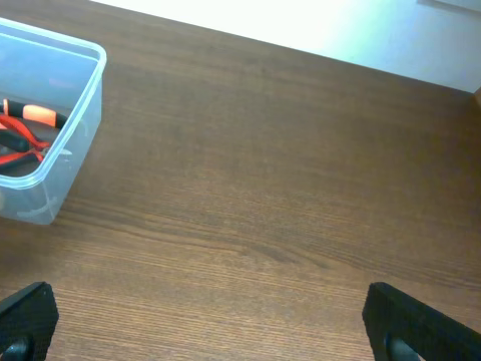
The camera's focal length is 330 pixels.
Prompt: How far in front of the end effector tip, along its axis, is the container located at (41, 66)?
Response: 31.5cm.

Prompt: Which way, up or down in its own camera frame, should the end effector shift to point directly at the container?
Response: Up.

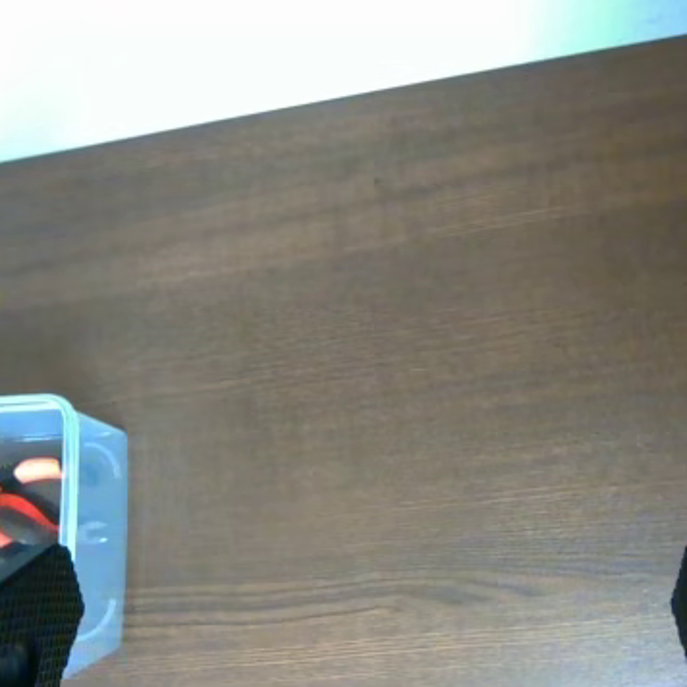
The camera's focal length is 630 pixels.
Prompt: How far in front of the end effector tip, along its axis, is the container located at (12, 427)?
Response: 31.6cm.

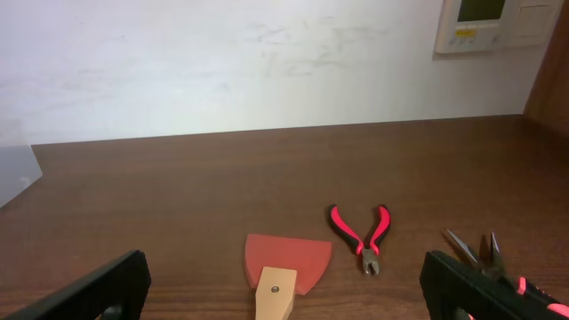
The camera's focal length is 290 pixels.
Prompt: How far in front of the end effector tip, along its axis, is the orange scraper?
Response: 16.1cm.

